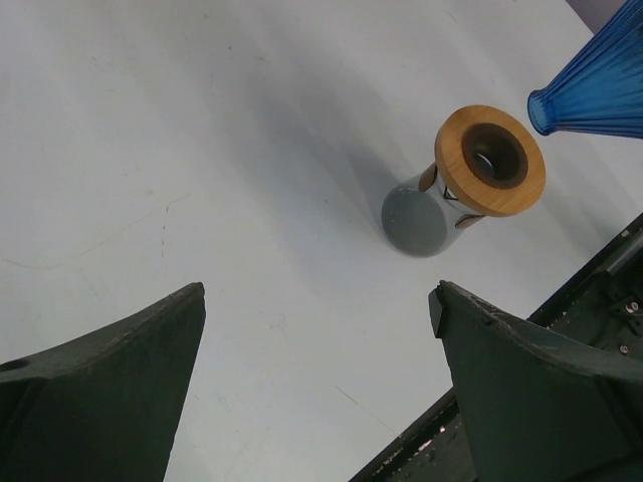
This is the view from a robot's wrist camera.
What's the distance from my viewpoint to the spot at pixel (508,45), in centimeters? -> Around 59.0 centimeters
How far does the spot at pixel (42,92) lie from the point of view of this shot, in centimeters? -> Around 38.7 centimeters
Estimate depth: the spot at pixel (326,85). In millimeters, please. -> Around 479 millimeters
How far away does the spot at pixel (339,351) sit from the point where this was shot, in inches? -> Around 15.2 inches
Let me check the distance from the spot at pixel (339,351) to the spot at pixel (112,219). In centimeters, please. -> Around 25.1 centimeters
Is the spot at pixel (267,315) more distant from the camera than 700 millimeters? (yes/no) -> No
